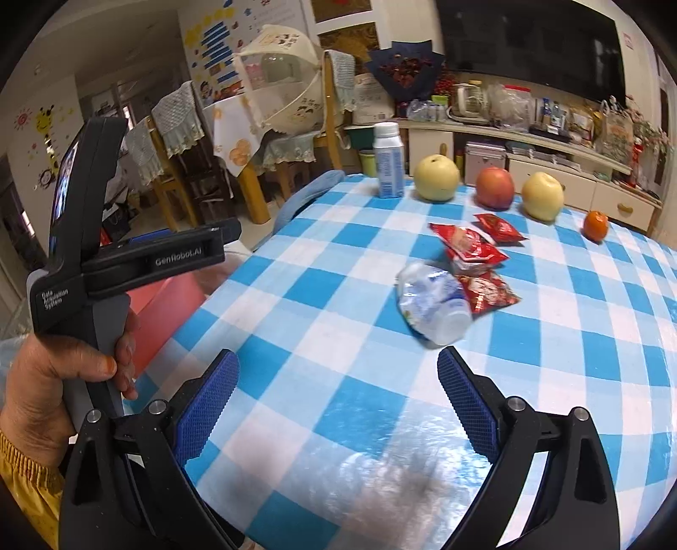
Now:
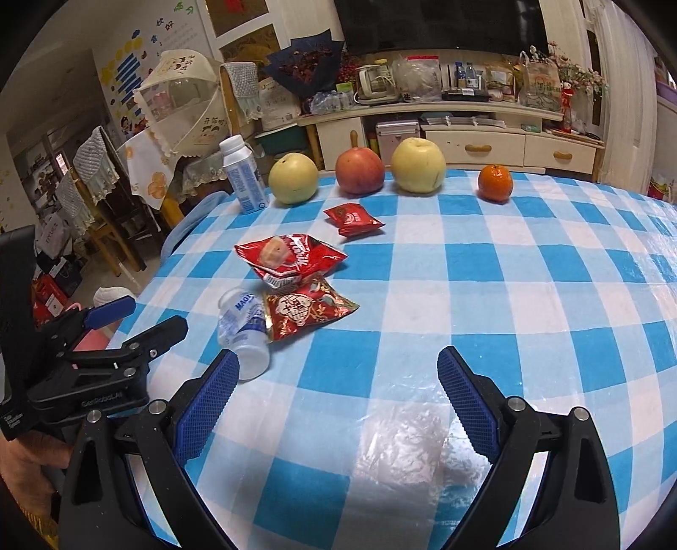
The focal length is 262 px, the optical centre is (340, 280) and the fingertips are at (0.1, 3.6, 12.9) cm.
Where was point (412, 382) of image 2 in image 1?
[564, 358]
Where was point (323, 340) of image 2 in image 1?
[501, 320]
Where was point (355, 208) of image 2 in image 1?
[501, 219]
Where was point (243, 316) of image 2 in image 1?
[435, 288]
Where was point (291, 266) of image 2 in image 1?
[474, 254]
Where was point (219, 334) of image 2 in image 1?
[402, 301]
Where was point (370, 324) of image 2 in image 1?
[532, 313]
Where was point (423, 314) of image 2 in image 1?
[563, 313]
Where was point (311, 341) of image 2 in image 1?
[491, 319]
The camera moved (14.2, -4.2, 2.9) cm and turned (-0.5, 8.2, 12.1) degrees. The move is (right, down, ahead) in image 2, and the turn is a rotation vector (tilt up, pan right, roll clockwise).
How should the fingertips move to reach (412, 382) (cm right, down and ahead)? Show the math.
Match in image 1: (564, 358)
Lens distortion: too large to triangulate
Depth: about 16.8 cm
Right of the camera: about 5.0 cm
Down from the camera: about 7.1 cm
Offset = (right, down, depth) - fingertips = (5.0, 7.1, 16.8) - (0.1, 3.6, 12.9) = (4.9, 3.5, 3.9) cm
Between the fingers? no
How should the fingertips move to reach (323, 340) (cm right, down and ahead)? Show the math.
Match in image 1: (501, 320)
Lens distortion: too large to triangulate
Depth: about 20.9 cm
Right of the camera = (x - centre x) * depth / focal length = (323 - 340) * 20.9 / 262 = -1.4 cm
Down from the camera = (y - centre y) * depth / focal length = (340 - 280) * 20.9 / 262 = 4.8 cm
Offset = (right, down, depth) - fingertips = (-1.4, 4.8, 20.9) - (0.1, 3.6, 12.9) = (-1.5, 1.2, 8.0) cm
Between the fingers? no
